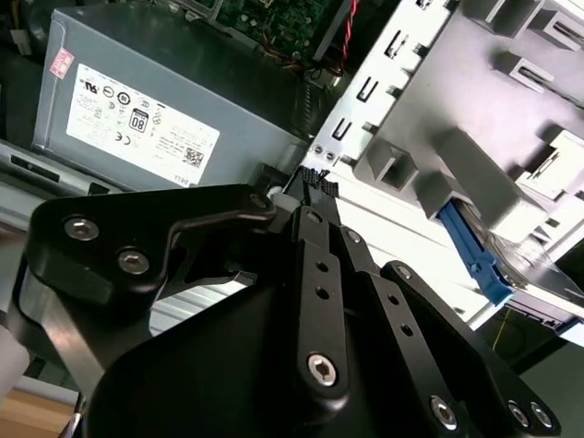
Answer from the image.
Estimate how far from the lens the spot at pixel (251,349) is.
It's 71mm away.

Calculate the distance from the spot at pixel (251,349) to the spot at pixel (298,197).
Best guess: 86mm.

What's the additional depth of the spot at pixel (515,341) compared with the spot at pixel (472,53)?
The gap is 1406mm.

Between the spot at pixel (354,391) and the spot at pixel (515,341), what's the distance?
Around 2024mm.

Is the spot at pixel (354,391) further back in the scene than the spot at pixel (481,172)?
No

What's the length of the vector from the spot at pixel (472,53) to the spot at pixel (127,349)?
That's roughly 349mm.

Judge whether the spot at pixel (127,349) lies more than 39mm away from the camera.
Yes

